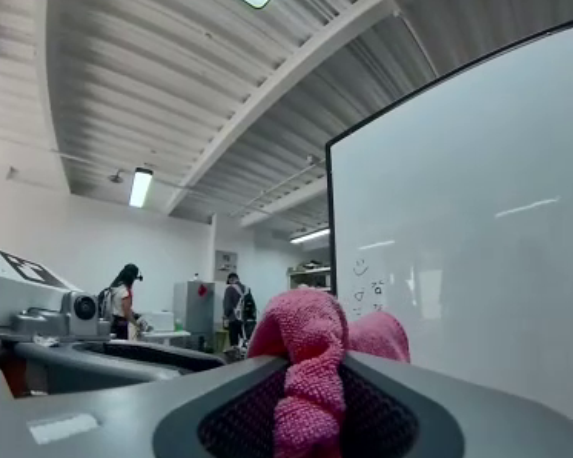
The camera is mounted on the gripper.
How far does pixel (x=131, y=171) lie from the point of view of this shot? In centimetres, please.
The camera is separated from pixel (x=131, y=171) by 280.5 centimetres.
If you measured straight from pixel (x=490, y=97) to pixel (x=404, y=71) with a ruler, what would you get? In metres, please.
The distance of pixel (x=490, y=97) from pixel (x=404, y=71) is about 1.483 metres.
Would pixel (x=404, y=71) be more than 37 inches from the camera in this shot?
Yep.
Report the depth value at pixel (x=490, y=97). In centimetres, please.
Pixel (x=490, y=97) sits 30.8 centimetres from the camera.
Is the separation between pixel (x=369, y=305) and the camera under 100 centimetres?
Yep.
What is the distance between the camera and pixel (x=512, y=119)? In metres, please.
Pixel (x=512, y=119) has a depth from the camera of 0.275 metres.
